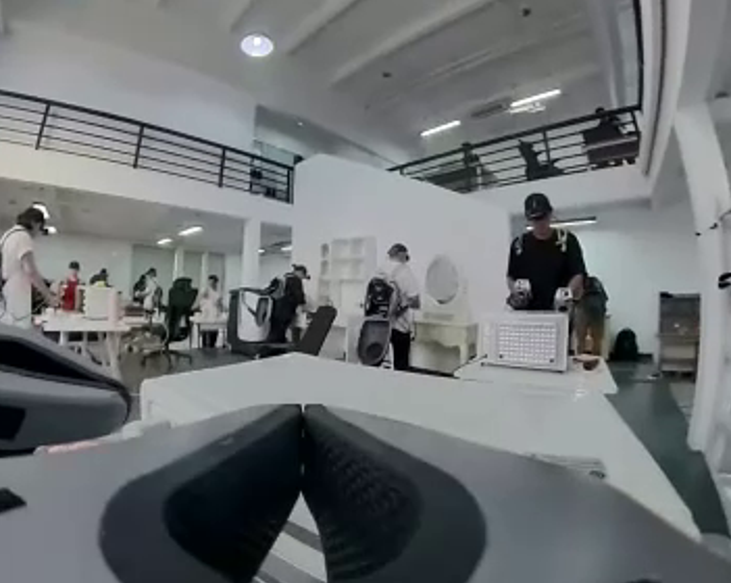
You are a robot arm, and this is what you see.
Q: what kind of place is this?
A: large indoor workspace with an upper balcony
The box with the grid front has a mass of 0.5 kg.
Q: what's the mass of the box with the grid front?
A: The box with the grid front has a mass of 0.5 kg.
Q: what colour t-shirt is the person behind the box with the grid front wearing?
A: black
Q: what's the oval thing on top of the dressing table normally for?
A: looking at your reflection
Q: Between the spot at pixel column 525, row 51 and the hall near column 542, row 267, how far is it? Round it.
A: 18 feet
